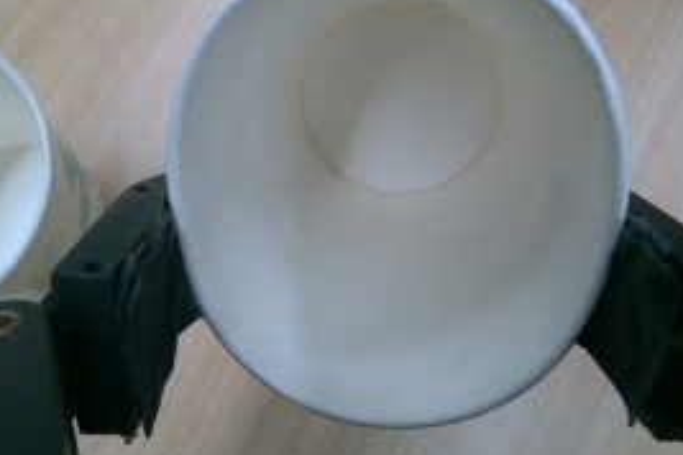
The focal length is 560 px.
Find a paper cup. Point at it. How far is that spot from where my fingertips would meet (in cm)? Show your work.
Where the fingertips would meet: at (362, 239), depth ≈ 11.4 cm
Paper cup: at (400, 169), depth ≈ 14.2 cm
Forward = object depth - fingertip depth = 14.2 - 11.4 = 2.8 cm
Right of the fingertips ≈ 1.2 cm
Down from the fingertips ≈ -1.6 cm
Distance = √(forward² + right² + down²) = √(2.8² + 1.2² + (-1.6)²) = 3.4 cm
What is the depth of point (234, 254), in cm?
9.4
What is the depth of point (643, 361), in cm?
7.8
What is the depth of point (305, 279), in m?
0.10
